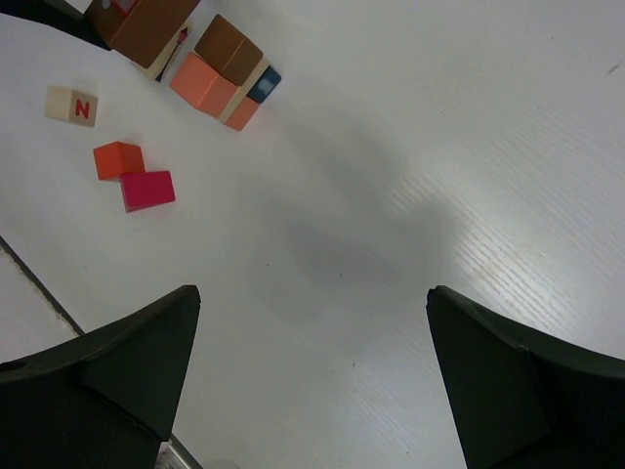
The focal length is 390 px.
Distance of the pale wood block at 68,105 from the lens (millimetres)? Its depth is about 352 millimetres.
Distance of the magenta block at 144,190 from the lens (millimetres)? Its depth is about 348 millimetres.
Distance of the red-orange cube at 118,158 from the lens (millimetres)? Its depth is about 341 millimetres.
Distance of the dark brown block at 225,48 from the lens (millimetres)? Its depth is about 256 millimetres.
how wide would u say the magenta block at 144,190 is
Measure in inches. 1.2 inches, roughly.
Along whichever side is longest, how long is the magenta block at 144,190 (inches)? Looks like 1.8 inches.
